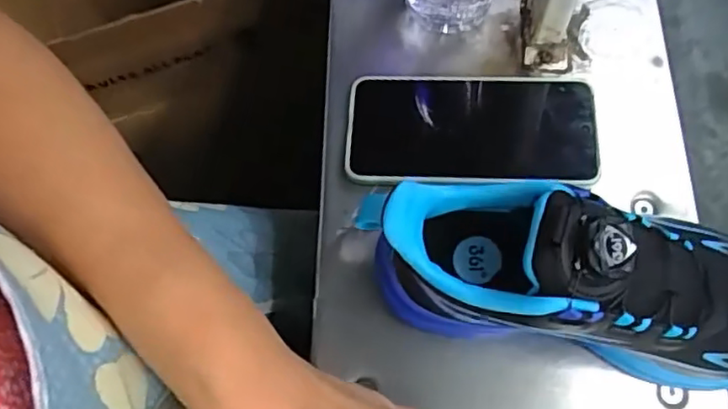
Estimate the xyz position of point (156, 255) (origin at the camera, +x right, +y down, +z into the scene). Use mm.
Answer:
(-77, 19, 238)

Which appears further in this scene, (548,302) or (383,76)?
(383,76)

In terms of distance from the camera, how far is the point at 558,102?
395 mm

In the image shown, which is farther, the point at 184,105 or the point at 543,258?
the point at 184,105

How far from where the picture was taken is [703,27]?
0.432 meters

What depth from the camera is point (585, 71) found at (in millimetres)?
412

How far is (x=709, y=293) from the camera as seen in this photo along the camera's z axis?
298mm

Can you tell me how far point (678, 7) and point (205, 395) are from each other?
41.4cm

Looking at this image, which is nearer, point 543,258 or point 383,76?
point 543,258

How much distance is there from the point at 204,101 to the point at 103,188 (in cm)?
56.9

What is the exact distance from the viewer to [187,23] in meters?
0.669

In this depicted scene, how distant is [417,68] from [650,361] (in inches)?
9.00

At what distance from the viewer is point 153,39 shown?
0.681 m

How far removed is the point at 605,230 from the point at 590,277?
0.023 meters

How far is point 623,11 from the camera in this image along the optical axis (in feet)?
1.395

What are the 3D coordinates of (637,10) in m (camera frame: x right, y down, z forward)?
(0.196, -0.139, 0.423)

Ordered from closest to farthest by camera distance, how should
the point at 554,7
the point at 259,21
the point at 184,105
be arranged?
the point at 554,7
the point at 259,21
the point at 184,105

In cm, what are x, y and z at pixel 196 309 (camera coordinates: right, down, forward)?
(-6.1, 3.8, 23.4)

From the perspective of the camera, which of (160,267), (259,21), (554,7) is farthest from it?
(259,21)

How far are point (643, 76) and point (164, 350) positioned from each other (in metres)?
0.347

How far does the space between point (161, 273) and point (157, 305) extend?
0.011m

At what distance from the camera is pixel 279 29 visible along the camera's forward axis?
2.347 ft

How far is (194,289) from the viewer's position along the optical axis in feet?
0.781
